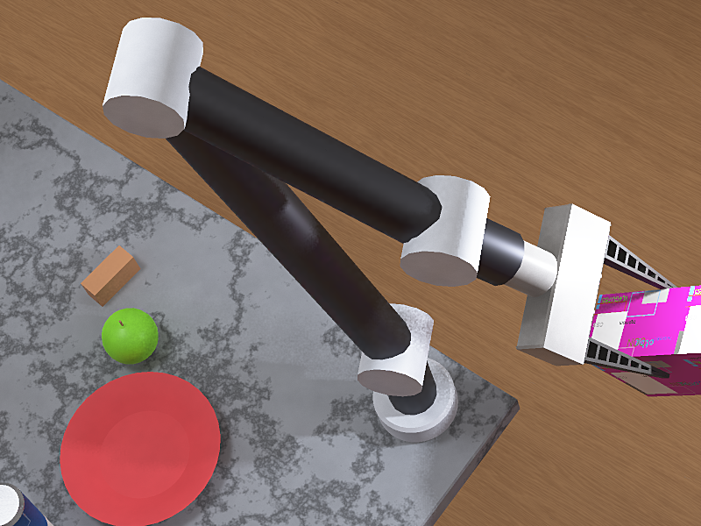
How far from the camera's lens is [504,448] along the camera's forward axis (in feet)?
10.105

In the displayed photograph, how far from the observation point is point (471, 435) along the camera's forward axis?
213.7 cm

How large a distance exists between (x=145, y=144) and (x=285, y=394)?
1.333 meters

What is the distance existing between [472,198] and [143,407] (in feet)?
2.128

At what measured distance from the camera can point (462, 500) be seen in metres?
3.055

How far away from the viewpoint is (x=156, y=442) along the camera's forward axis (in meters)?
2.198

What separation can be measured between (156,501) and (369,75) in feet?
4.647

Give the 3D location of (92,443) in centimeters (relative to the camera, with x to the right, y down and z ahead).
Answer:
(-28.4, 19.8, 220.7)

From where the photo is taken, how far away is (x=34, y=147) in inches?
94.86

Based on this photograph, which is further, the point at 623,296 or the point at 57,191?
the point at 57,191

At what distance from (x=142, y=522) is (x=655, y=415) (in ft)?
3.768

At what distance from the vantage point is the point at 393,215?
5.506 feet

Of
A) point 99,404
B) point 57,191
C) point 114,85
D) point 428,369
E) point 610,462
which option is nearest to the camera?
point 114,85

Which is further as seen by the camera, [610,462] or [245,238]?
[610,462]

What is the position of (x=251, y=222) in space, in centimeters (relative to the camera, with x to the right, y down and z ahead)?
(-8.7, -3.6, 176.6)

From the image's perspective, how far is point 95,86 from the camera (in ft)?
11.582

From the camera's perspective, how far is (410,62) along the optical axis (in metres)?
3.429

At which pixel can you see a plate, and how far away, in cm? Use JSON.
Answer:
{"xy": [140, 449], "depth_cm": 219.8}
